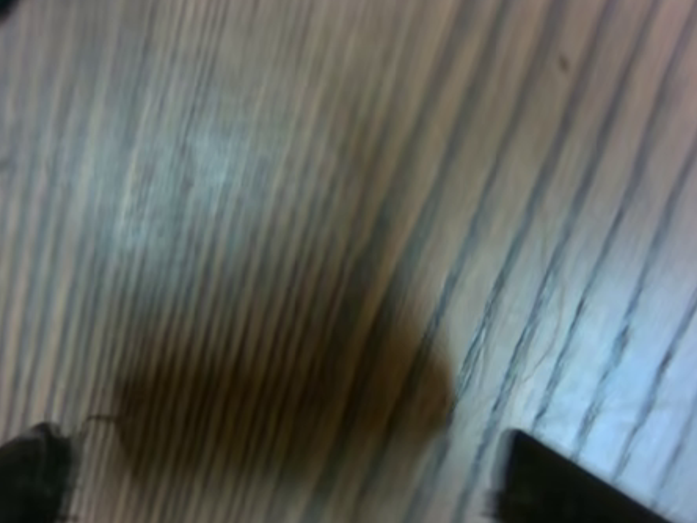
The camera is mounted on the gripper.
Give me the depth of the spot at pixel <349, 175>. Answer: Approx. 107 millimeters
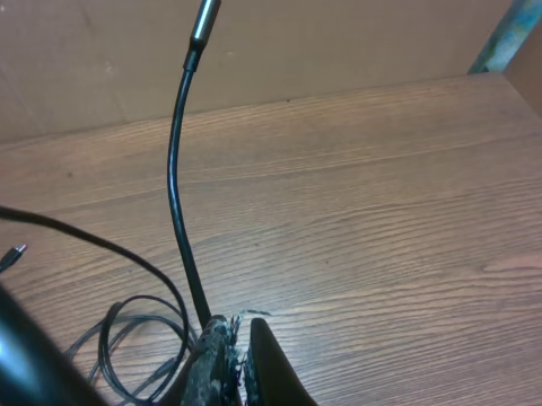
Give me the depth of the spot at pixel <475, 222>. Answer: Approx. 560 millimeters
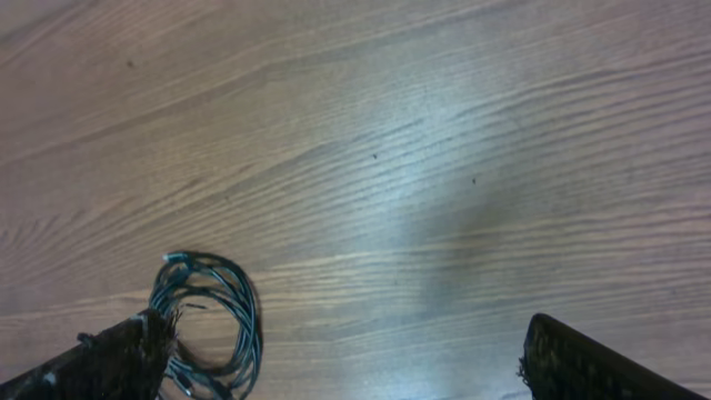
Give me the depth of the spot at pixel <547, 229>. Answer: Approx. 336 millimeters
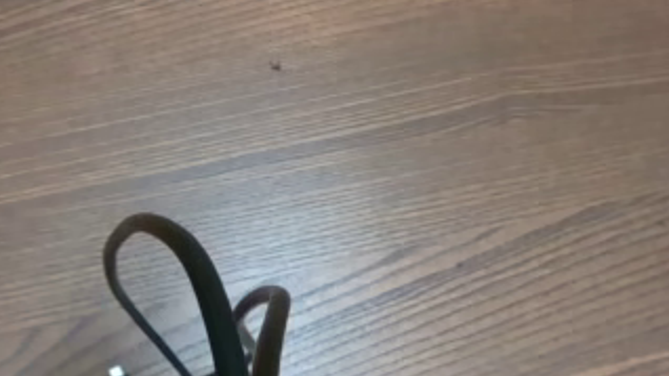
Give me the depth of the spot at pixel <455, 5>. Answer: Approx. 586 millimeters
